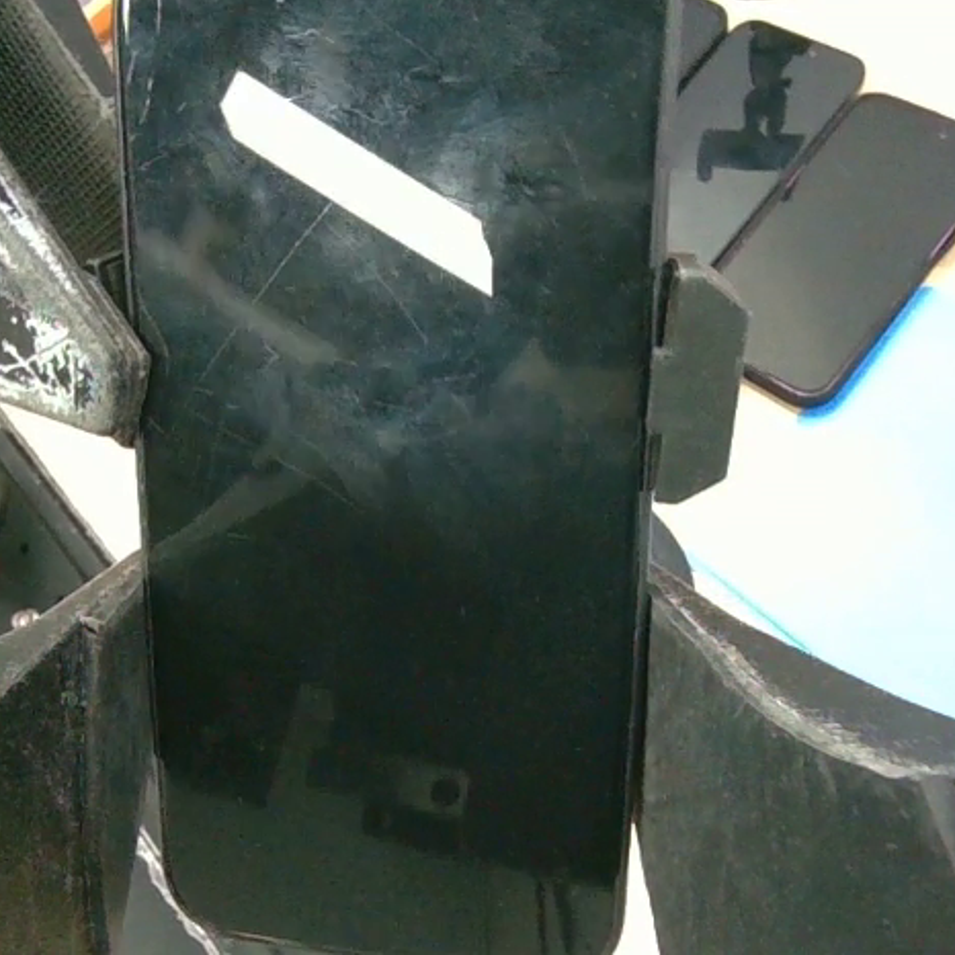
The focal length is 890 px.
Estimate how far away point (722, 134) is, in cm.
42.8
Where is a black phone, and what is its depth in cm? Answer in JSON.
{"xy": [392, 123], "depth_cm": 10.7}
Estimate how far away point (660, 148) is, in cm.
10.3
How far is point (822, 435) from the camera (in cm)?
37.8
